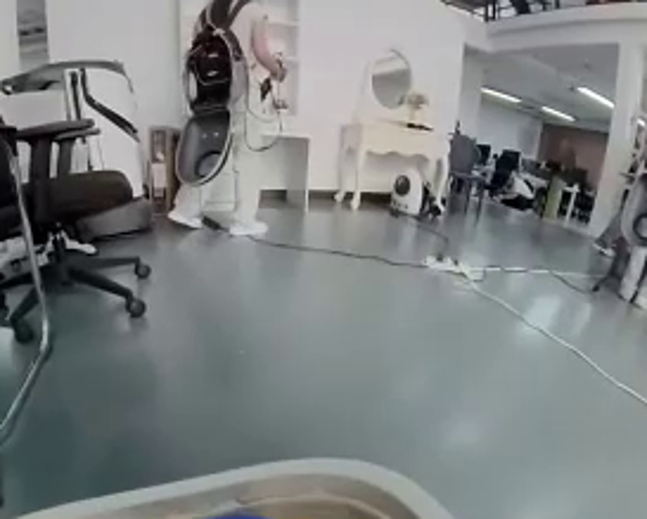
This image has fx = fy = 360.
Let me know the depth of the spot at column 67, row 105. (in feet) -> 5.4 feet from the camera.
Let me know the depth of the spot at column 456, row 434. (in feet) -> 2.6 feet from the camera.
Let me know the depth of the spot at column 169, row 107. (in feet) -> 10.0 feet from the camera.
Let me know the depth of the spot at column 396, row 200. (in feet) -> 11.8 feet from the camera.
Let me know the depth of the spot at column 285, row 53. (in feet) -> 10.7 feet from the camera.
Let me know the depth of the spot at column 349, row 363. (in feet) -> 3.3 feet from the camera.
In this picture, how far from the camera is the spot at column 359, row 266, in feet? -> That's 6.1 feet.
